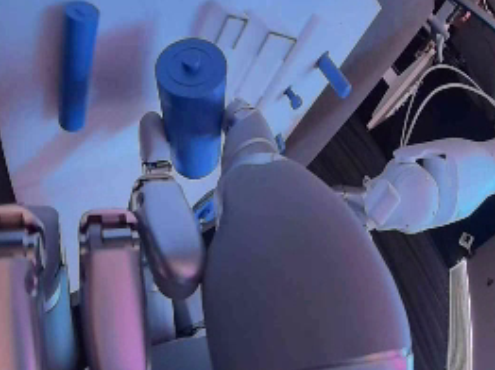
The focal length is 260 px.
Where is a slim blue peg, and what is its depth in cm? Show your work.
Location: (78, 65)
Endpoints: (74, 131), (82, 1)
Span in pixels = √((82 − 74)² + (131 − 1)²) = 130 px
Actual span ≈ 5.0 cm
Distance = focal length × actual span ÷ span in pixels = 260 × 5.0 ÷ 130 = 10.0 cm
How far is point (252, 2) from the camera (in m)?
0.14
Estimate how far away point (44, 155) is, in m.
0.13
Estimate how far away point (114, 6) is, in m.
0.10
